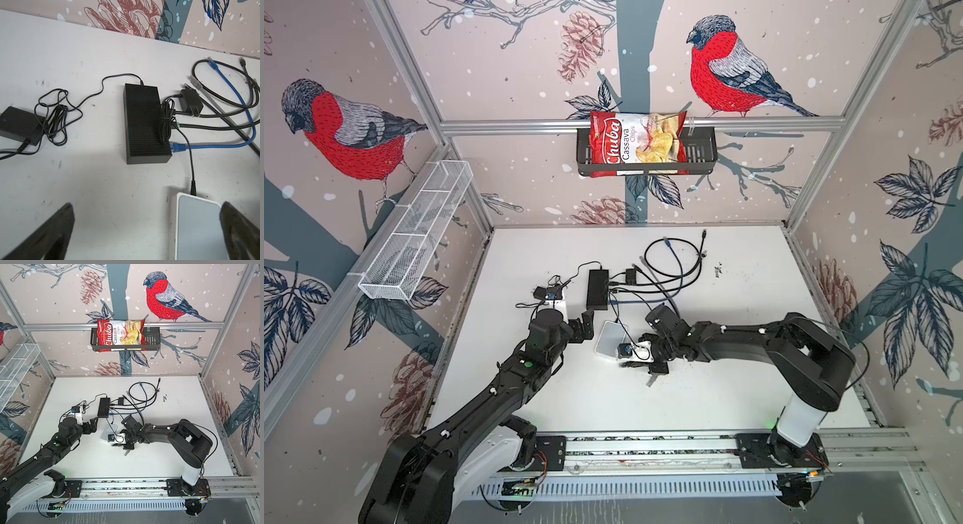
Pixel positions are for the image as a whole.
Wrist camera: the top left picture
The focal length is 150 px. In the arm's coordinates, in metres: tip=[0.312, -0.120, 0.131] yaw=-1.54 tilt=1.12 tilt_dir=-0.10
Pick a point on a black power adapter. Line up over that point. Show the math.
Black power adapter: at (16, 125)
Spot straight below the gripper: (120, 227)
Offset right in the picture ≈ -0.147 m
Offset up in the picture ≈ 0.101 m
Picture right, in the arm's axes = (cos(yaw), sin(yaw)) = (cos(-1.54), sin(-1.54)) = (0.031, -1.000)
Picture up, in the arm's axes = (-sin(yaw), cos(yaw)) = (1.000, 0.031)
Move = offset right × picture right + offset up × picture up = -0.147 × (0.031, -1.000) + 0.101 × (1.000, 0.031) = (0.096, 0.150) m
Goal = tip + move = (0.312, -0.120) + (0.096, 0.150) = (0.408, 0.030) m
Distance to move = √(0.096² + 0.150²) = 0.178 m
Lined up to begin with (within 0.02 m)? 0.178 ≥ 0.02, so no
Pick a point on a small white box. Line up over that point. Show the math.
Small white box: at (196, 226)
Spot straight below the gripper: (120, 227)
Offset right in the picture ≈ 0.094 m
Offset up in the picture ≈ 0.000 m
Picture right, in the arm's axes = (cos(yaw), sin(yaw)) = (cos(-1.54), sin(-1.54)) = (0.031, -1.000)
Picture up, in the arm's axes = (-sin(yaw), cos(yaw)) = (1.000, 0.031)
Move = offset right × picture right + offset up × picture up = 0.094 × (0.031, -1.000) + 0.000 × (1.000, 0.031) = (0.003, -0.094) m
Goal = tip + move = (0.312, -0.120) + (0.003, -0.094) = (0.315, -0.214) m
Distance to move = √(0.003² + (-0.094)²) = 0.094 m
Lined up to begin with (within 0.02 m)? 0.094 ≥ 0.02, so no
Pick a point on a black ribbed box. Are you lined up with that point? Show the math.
Black ribbed box: at (141, 122)
Spot straight below the gripper: (120, 227)
Offset right in the picture ≈ 0.019 m
Offset up in the picture ≈ 0.134 m
Picture right, in the arm's axes = (cos(yaw), sin(yaw)) = (cos(-1.54), sin(-1.54)) = (0.031, -1.000)
Picture up, in the arm's axes = (-sin(yaw), cos(yaw)) = (1.000, 0.031)
Move = offset right × picture right + offset up × picture up = 0.019 × (0.031, -1.000) + 0.134 × (1.000, 0.031) = (0.135, -0.015) m
Goal = tip + move = (0.312, -0.120) + (0.135, -0.015) = (0.447, -0.135) m
Distance to move = √(0.135² + (-0.015)²) = 0.136 m
Lined up (within 0.02 m)? 0.136 ≥ 0.02, so no
